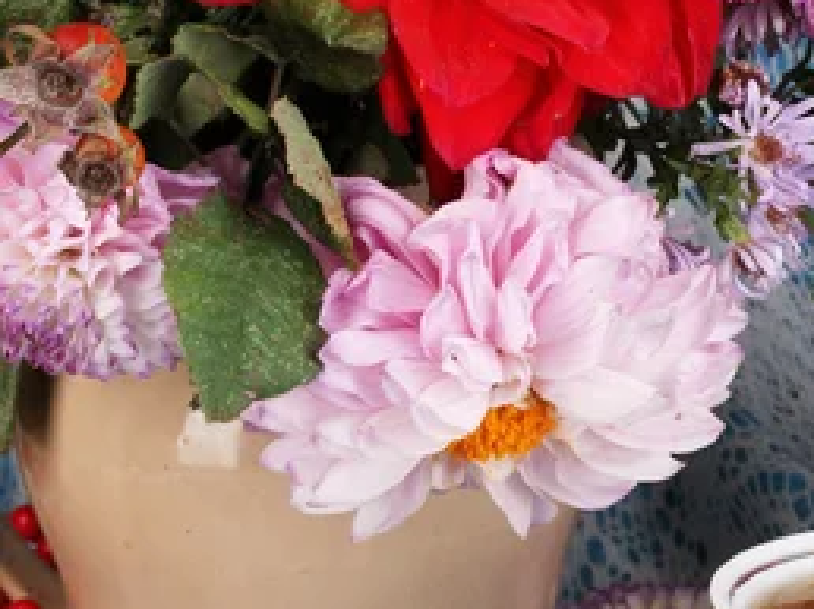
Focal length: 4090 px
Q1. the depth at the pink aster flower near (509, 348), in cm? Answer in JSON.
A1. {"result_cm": 74.8}

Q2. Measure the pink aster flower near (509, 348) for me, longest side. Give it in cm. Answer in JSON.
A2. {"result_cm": 9.1}

